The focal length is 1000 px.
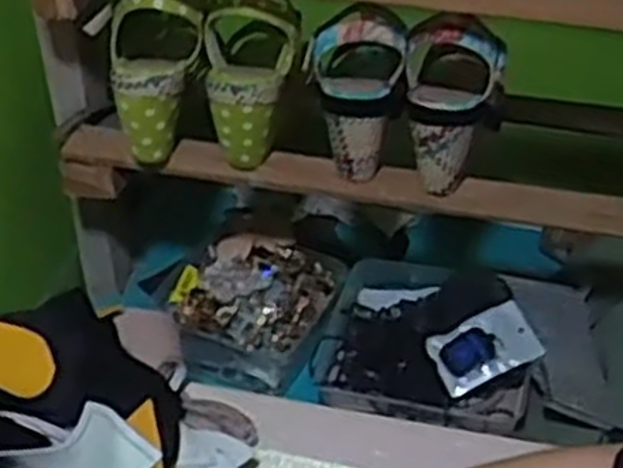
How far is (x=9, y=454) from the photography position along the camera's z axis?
1.960 ft

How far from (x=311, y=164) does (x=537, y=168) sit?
0.286m

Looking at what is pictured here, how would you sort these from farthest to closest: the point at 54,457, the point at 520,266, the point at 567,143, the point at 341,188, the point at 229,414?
1. the point at 520,266
2. the point at 567,143
3. the point at 341,188
4. the point at 229,414
5. the point at 54,457

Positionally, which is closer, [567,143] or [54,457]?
[54,457]

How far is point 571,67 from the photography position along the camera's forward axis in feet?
3.047

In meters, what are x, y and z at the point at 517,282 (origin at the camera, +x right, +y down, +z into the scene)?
(0.211, 0.049, 1.009)

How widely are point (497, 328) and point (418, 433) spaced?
0.202 m

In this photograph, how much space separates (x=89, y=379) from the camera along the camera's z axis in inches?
27.35

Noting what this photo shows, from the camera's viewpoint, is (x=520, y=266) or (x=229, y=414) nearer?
(x=229, y=414)

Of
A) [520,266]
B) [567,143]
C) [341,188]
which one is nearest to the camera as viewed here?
[341,188]

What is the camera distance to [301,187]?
88.3 centimetres

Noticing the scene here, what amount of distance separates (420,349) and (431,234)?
0.246m

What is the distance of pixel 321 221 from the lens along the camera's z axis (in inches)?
46.86

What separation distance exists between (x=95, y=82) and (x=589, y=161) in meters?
0.500

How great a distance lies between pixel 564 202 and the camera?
0.824 metres

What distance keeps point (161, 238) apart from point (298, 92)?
29.7cm

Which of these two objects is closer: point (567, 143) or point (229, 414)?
point (229, 414)

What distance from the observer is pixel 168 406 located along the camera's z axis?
727 millimetres

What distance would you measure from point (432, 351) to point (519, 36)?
12.06 inches

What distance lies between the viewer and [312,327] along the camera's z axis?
39.50 inches

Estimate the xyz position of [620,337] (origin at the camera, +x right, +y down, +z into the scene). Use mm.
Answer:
(313, 105, 995)

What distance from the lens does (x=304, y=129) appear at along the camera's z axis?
3.250 feet

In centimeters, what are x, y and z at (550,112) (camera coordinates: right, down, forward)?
(23.3, -11.9, 96.0)
